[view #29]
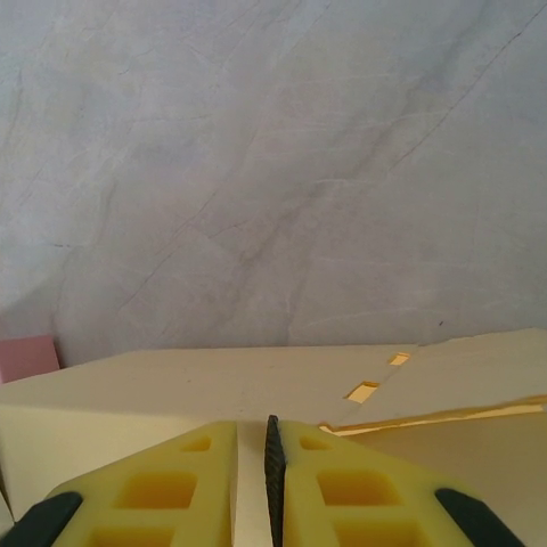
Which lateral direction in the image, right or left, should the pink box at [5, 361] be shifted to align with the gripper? right
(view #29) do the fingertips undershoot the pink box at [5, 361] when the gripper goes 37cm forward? No
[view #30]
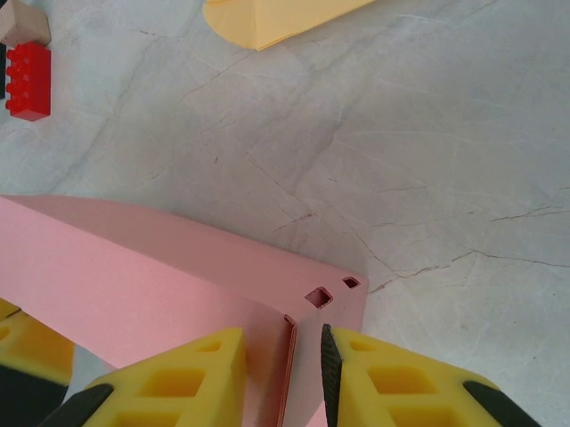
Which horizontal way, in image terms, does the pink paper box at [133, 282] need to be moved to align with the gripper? right
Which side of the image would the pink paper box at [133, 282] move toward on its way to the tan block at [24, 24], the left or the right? left
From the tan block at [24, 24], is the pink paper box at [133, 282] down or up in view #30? down
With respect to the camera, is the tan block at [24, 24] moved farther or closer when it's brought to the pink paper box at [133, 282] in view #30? closer
